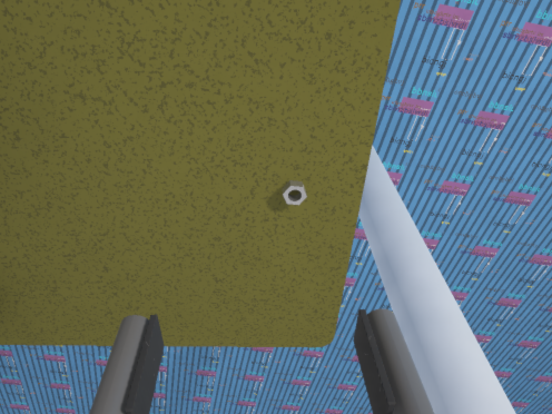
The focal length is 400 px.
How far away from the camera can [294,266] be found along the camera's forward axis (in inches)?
11.08

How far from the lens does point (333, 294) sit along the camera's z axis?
298 millimetres

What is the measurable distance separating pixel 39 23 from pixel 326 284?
23.1 centimetres

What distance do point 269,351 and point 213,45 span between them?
1.474 m

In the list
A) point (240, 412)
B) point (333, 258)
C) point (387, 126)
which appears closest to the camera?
point (333, 258)

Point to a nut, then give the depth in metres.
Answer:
(295,198), 0.245 metres

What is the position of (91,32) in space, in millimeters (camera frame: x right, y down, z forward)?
(-89, -84, 193)

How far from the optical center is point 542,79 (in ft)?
3.225

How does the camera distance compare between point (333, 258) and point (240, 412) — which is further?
point (240, 412)

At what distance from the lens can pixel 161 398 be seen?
169.3 cm

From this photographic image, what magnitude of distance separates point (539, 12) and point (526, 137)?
29.8 centimetres

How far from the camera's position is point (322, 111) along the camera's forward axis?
22.0cm

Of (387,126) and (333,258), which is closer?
(333,258)

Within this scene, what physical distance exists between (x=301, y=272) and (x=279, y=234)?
1.49 inches

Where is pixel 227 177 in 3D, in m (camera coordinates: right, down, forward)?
(-0.029, -0.017, 0.240)

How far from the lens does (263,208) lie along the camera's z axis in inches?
9.97

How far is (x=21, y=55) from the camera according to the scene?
197 mm

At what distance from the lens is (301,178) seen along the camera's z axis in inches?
9.53
